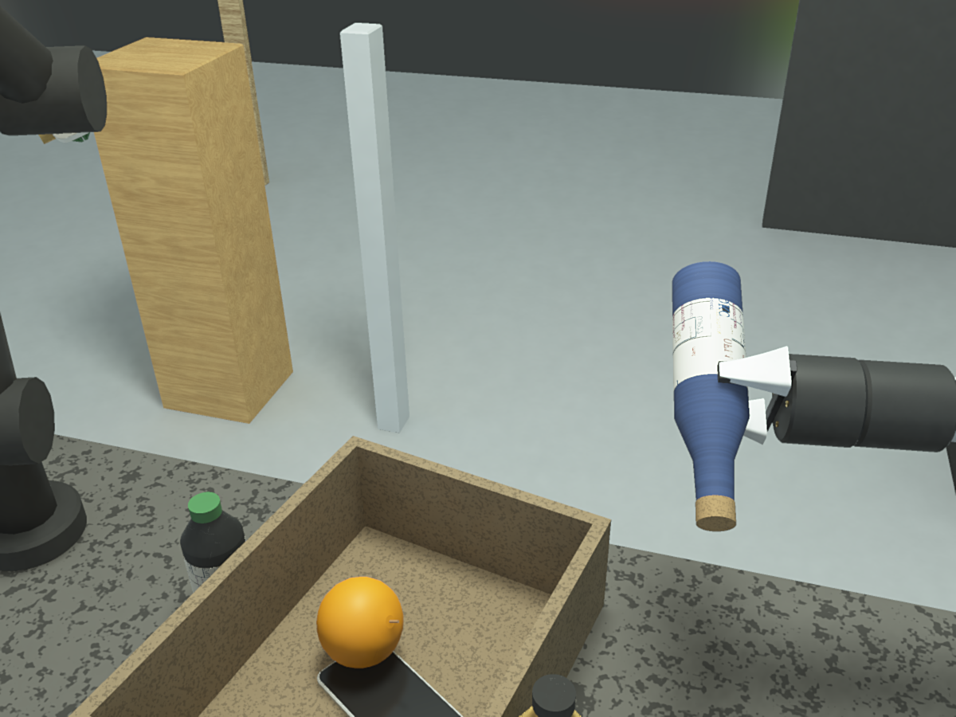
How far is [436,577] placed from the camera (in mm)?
974

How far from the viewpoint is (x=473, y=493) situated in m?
0.930

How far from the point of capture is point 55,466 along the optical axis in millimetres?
1146

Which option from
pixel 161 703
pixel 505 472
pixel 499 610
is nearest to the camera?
pixel 161 703

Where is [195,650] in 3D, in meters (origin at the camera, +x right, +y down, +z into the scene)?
(-0.252, 0.260, 0.807)

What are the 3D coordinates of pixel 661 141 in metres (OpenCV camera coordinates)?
(0.875, -1.035, 4.317)

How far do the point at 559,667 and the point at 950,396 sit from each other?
0.408 meters

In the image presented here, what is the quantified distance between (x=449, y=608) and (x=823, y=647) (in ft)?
1.226

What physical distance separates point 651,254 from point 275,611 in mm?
2625

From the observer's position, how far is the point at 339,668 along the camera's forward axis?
0.867 m

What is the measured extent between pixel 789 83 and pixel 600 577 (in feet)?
9.046

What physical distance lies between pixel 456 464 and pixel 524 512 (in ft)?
4.687

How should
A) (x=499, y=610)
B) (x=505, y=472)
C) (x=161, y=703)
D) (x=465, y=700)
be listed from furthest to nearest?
(x=505, y=472) → (x=499, y=610) → (x=465, y=700) → (x=161, y=703)

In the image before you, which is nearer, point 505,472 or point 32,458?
point 32,458

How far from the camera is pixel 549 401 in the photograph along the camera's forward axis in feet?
8.390

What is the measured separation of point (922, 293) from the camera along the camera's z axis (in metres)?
3.042

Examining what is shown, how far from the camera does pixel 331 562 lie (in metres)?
0.991

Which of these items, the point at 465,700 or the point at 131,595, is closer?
the point at 465,700

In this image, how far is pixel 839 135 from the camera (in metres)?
3.229

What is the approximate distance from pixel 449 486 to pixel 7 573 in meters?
0.500

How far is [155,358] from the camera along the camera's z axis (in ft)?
8.057

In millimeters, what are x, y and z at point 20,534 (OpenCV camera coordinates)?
(-502, 194, 994)
